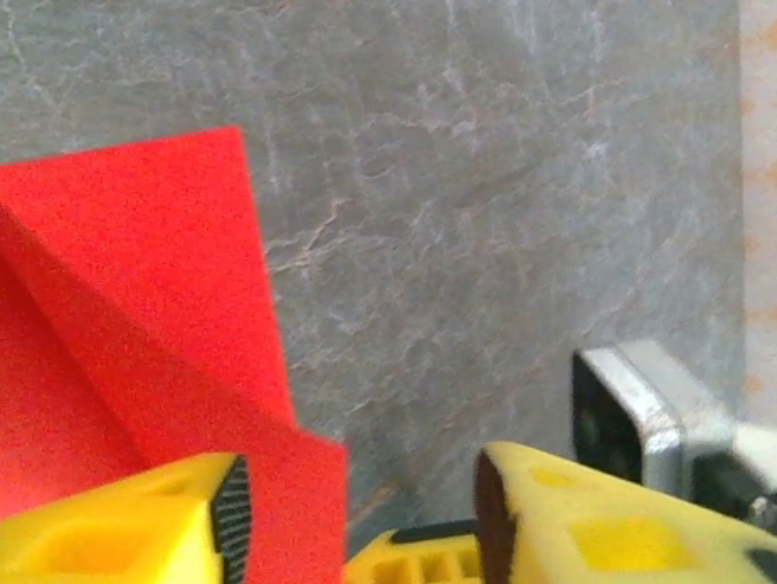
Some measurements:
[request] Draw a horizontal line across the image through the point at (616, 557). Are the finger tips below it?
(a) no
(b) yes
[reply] (a) no
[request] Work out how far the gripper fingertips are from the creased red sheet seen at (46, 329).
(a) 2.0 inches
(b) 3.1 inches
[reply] (b) 3.1 inches
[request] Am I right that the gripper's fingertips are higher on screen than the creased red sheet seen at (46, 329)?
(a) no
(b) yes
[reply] (a) no
